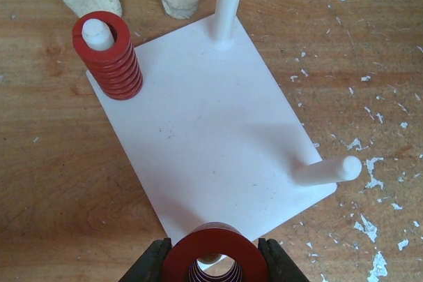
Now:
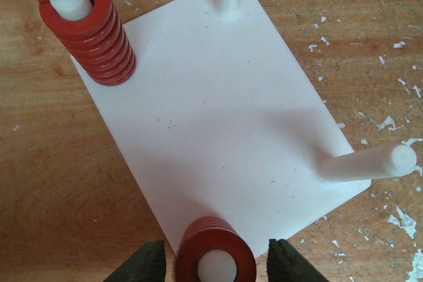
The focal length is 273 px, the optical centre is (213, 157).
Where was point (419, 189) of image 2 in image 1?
[380, 200]
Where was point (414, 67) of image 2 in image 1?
[377, 97]
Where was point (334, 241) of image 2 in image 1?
[309, 244]
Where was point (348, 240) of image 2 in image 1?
[320, 243]
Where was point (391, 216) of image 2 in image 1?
[357, 222]
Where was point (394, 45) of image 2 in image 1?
[362, 79]
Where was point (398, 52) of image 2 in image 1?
[364, 84]
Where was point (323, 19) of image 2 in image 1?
[303, 54]
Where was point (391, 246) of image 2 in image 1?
[356, 248]
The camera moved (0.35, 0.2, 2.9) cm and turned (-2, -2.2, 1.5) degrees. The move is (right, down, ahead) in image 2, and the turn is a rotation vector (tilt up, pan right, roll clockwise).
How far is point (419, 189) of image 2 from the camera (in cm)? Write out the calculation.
Same point in image 1: (380, 200)
Lens distortion: small
Corrected for the turn = (380, 200) rotated by (2, 2.2, -1.5) degrees = (395, 187)
Parallax in x = 395 − 419 = -24 px
Pixels from centre = 395 − 213 = 182 px
Depth = (focal length × move right − pixels from centre × move ahead) ÷ parallax = (273 × 0.35 − 182 × 2.9) ÷ (-24) = (95.55 − 527.8) ÷ (-24) = -432.25 ÷ (-24) = 18.0 cm
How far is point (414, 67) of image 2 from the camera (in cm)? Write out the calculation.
Same point in image 1: (377, 97)
Lens distortion: small
Corrected for the turn = (377, 97) rotated by (2, 2.2, -1.5) degrees = (391, 81)
Parallax in x = 391 − 414 = -23 px
Pixels from centre = 391 − 213 = 178 px
Depth = (focal length × move right − pixels from centre × move ahead) ÷ parallax = (273 × 0.35 − 178 × 2.9) ÷ (-23) = (95.55 − 516.2) ÷ (-23) = -420.65 ÷ (-23) = 18.3 cm
